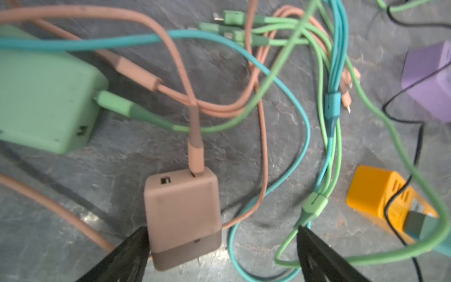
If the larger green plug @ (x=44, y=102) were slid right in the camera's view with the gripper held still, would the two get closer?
yes
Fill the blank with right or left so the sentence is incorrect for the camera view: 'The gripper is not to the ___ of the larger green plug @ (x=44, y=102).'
right
